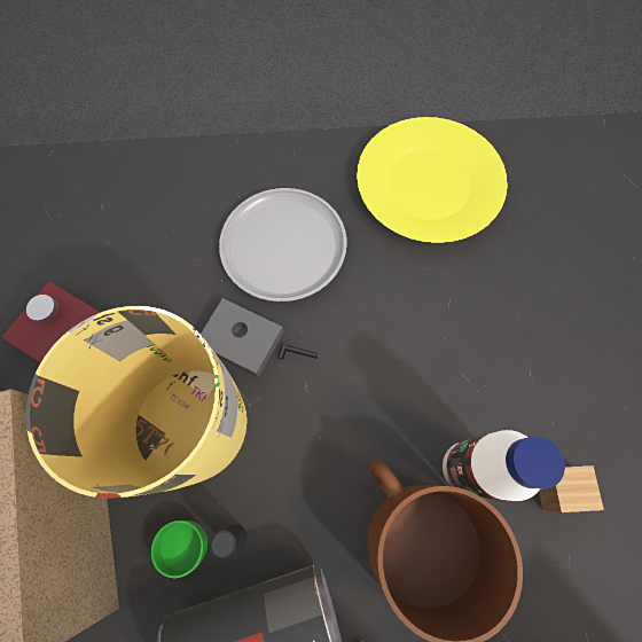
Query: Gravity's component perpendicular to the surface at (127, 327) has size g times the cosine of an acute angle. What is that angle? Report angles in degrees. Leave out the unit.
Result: 89
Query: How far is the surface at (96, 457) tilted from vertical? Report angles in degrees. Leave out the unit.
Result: 3
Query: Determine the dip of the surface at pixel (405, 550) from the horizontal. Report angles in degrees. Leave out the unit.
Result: 0
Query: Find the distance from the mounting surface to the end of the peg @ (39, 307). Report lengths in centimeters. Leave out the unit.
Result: 0.9
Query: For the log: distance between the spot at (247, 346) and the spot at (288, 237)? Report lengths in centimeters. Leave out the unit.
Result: 12.8
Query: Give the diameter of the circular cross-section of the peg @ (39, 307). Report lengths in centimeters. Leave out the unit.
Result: 2.6
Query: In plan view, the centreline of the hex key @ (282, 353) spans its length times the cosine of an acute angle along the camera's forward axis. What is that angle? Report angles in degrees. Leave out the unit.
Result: 74
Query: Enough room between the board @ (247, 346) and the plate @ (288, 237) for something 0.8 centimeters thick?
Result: yep
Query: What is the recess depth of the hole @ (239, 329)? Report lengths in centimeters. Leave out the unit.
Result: 1.1
